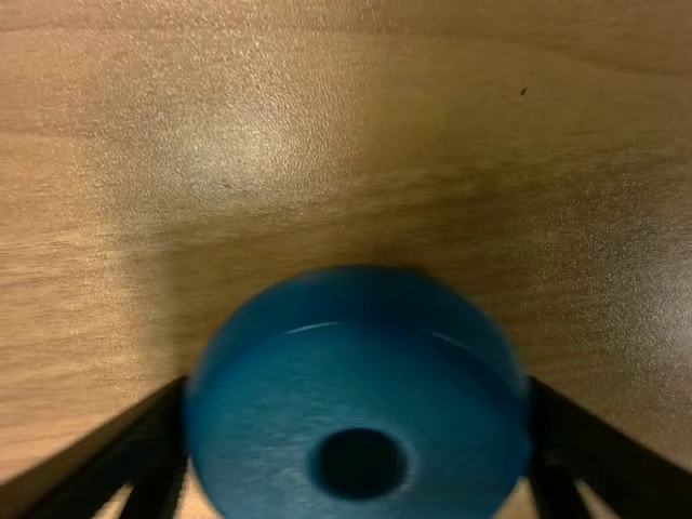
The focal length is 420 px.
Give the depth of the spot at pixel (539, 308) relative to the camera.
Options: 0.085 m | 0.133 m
0.085 m
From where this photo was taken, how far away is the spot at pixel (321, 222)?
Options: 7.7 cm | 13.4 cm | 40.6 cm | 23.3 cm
7.7 cm
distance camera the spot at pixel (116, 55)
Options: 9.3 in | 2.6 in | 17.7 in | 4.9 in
2.6 in
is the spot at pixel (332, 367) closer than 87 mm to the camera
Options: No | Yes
Yes
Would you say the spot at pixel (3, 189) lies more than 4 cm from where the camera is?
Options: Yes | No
Yes
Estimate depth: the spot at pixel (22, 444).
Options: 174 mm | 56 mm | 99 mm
99 mm
